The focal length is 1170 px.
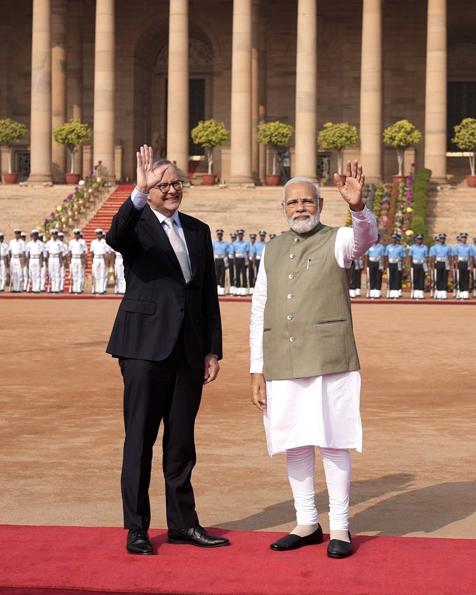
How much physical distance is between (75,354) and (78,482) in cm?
884

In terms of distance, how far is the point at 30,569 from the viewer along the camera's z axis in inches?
255

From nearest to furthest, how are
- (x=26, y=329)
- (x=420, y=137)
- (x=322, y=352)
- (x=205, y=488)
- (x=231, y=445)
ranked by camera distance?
(x=322, y=352)
(x=205, y=488)
(x=231, y=445)
(x=26, y=329)
(x=420, y=137)

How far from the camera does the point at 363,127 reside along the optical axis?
50.1 metres

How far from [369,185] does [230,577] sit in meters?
39.5

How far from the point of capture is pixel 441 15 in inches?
1938

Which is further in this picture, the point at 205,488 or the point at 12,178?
the point at 12,178

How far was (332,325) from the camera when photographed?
713 centimetres

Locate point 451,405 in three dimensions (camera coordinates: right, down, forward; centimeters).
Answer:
(233, 118, 1275)

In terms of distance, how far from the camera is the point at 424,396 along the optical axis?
13467mm

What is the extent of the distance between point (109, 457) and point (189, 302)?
292 cm

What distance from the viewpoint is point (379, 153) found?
5016cm

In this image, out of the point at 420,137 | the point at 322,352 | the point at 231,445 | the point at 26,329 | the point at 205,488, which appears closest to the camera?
the point at 322,352

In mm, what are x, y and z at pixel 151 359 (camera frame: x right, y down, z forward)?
(-530, 377, 7149)

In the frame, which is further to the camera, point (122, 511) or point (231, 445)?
point (231, 445)

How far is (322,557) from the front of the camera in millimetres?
6888

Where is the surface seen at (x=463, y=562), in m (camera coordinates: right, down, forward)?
(1.28, 1.50, 6.64)

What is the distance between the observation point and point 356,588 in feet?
20.4

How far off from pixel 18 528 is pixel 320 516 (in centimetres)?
211

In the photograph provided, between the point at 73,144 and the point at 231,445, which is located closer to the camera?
the point at 231,445

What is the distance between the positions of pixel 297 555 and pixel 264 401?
3.30ft

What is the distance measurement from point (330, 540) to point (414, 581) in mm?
802

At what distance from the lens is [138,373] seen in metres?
7.18
